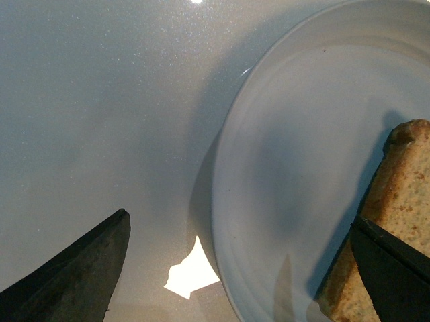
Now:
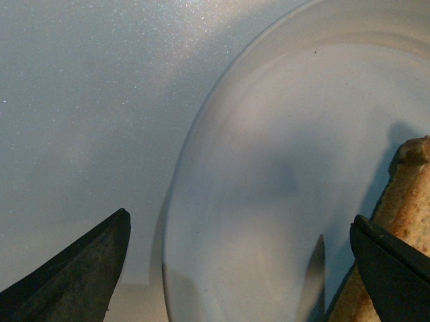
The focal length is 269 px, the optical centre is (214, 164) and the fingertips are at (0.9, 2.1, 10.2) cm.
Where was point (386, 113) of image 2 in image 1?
[381, 102]
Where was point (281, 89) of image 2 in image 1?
[295, 80]
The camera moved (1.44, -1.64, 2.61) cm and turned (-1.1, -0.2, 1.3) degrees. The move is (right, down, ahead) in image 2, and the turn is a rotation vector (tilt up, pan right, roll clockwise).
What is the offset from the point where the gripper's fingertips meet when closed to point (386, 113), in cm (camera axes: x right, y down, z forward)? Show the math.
In image 1: (381, 102)
Lens distortion: small
With the camera's turn undone = (381, 102) rotated by (1.1, 0.2, -1.3) degrees = (382, 93)
Shift in y = 93 - 113 = -20 px
Pixels from centre = 93 - 164 = -71 px
Depth = (focal length * move down - pixels from centre * move ahead) / shift = (269 * (-1.64) - (-71) * 2.61) / (-20) = (-441.16 - (-185.31)) / (-20) = -255.85 / (-20) = 12.8 cm
Right of the camera = (x - centre x) * depth / focal length = (386 - 214) * 12.8 / 269 = 8.2 cm
Down from the camera = (y - centre y) * depth / focal length = (113 - 164) * 12.8 / 269 = -2.4 cm
Offset = (right, down, depth) - fingertips = (8.2, -2.4, 12.8) - (0.9, 2.1, 10.2) = (7.3, -4.5, 2.6) cm
Between the fingers? no
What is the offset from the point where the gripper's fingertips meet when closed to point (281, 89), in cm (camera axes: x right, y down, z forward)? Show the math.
In image 1: (295, 80)
Lens distortion: small
With the camera's turn undone = (295, 80) rotated by (1.1, 0.2, -1.3) degrees = (295, 72)
Shift in y = 72 - 89 = -17 px
Pixels from centre = 72 - 164 = -92 px
Depth = (focal length * move down - pixels from centre * move ahead) / shift = (269 * (-1.64) - (-92) * 2.61) / (-17) = (-441.16 - (-240.12)) / (-17) = -201.04 / (-17) = 11.8 cm
Right of the camera = (x - centre x) * depth / focal length = (281 - 214) * 11.8 / 269 = 2.9 cm
Down from the camera = (y - centre y) * depth / focal length = (89 - 164) * 11.8 / 269 = -3.3 cm
Offset = (right, down, depth) - fingertips = (2.9, -3.3, 11.8) - (0.9, 2.1, 10.2) = (2.0, -5.4, 1.6) cm
Between the fingers? no
